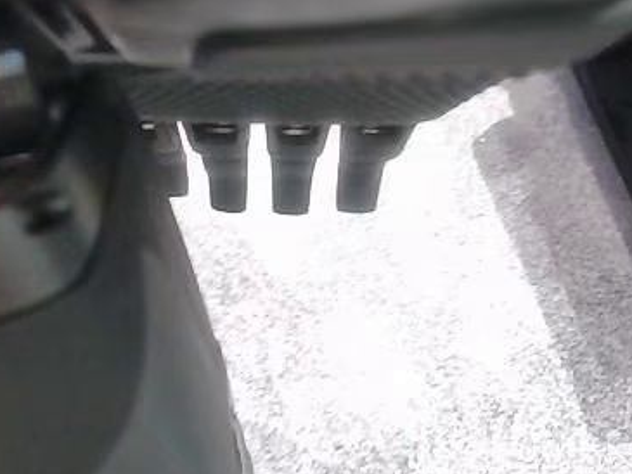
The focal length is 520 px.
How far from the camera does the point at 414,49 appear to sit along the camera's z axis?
0.186 ft

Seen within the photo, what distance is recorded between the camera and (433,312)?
0.55 meters

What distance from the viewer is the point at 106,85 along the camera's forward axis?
0.06 metres

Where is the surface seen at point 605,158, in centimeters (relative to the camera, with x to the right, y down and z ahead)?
(32.2, -8.9, 64.2)

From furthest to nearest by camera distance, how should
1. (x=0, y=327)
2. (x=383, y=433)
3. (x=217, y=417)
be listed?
(x=383, y=433), (x=217, y=417), (x=0, y=327)

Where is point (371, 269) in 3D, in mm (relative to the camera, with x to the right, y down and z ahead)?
(54, 32, 541)

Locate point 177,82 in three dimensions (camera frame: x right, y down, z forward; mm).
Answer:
(-17, -19, 64)

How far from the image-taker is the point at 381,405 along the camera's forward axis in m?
0.52

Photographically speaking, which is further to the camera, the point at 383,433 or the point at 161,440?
the point at 383,433

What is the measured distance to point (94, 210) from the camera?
5.7 cm

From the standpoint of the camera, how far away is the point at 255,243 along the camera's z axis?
0.51 metres

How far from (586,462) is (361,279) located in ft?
0.96

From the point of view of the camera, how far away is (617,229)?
0.63 meters

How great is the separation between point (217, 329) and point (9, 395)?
437 mm

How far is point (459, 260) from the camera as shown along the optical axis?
0.57 meters

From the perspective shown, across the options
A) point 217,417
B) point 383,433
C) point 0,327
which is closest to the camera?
point 0,327

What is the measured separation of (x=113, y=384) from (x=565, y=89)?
0.69 m

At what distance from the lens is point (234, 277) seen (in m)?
0.50

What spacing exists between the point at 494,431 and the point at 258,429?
0.24 m

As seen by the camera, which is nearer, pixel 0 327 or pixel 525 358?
pixel 0 327

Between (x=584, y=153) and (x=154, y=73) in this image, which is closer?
(x=154, y=73)

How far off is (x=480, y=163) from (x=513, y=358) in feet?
0.69

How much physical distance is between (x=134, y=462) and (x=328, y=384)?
450mm
